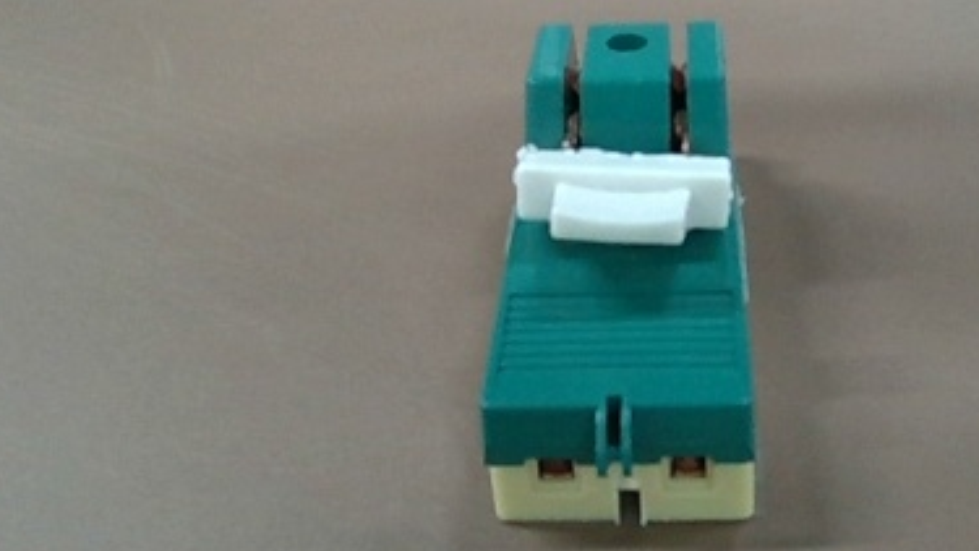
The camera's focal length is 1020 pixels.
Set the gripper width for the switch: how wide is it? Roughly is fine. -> 43 mm.
